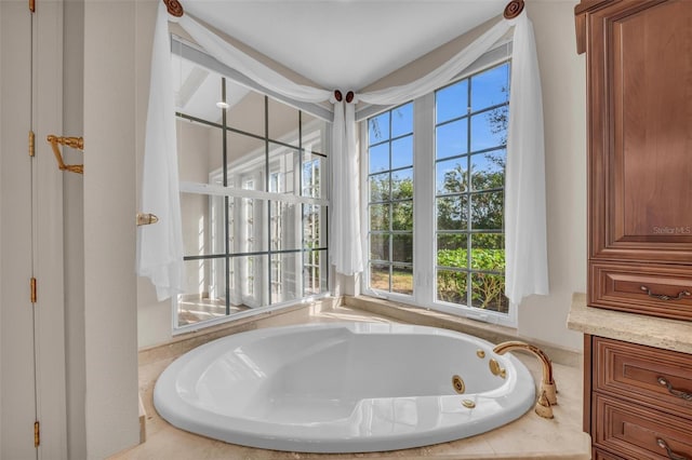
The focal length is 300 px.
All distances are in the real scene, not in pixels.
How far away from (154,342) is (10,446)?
0.85m

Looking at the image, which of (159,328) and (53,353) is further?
(159,328)

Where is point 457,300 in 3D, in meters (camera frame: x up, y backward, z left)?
(-0.48, -2.00, -0.75)

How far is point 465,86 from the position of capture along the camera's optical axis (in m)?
1.94

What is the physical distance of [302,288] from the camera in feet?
7.91

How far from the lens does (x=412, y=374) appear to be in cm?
174

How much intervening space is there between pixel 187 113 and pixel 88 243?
134 cm

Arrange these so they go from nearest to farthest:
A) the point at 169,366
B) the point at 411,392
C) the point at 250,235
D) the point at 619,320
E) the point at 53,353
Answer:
the point at 53,353 < the point at 619,320 < the point at 169,366 < the point at 411,392 < the point at 250,235

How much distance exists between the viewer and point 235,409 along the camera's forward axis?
4.47 feet

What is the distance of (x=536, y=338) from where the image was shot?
1547mm

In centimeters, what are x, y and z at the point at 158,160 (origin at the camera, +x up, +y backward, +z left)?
(33, -142, 90)

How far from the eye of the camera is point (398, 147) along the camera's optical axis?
2359 millimetres

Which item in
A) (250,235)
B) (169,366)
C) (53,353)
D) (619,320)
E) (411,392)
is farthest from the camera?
(250,235)

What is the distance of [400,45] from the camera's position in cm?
198

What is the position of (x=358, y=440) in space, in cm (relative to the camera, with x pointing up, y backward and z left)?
(-59, -84, -4)

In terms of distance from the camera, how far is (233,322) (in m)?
1.89

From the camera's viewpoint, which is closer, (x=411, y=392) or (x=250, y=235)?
(x=411, y=392)

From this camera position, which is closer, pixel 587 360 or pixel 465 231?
pixel 587 360

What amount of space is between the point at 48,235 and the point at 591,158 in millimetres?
1572

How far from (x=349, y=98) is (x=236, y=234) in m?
1.45

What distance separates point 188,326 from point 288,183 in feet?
3.97

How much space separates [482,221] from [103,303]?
6.05 ft

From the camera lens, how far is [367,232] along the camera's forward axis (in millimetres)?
2561
